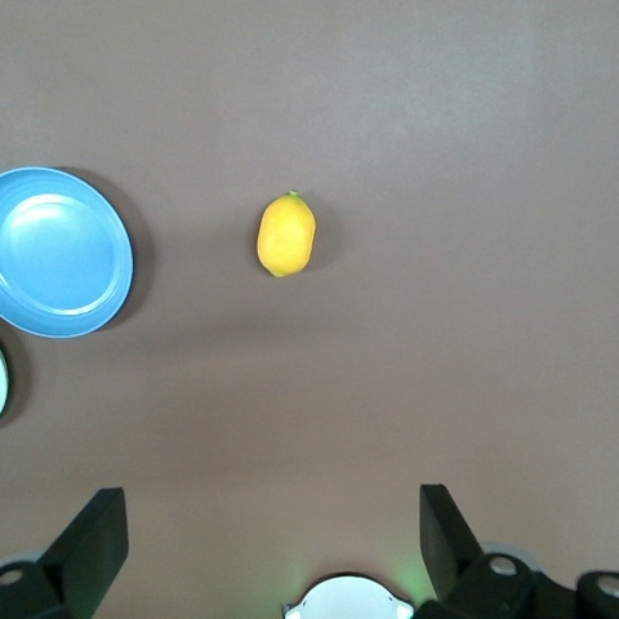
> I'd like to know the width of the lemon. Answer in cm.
5.9 centimeters
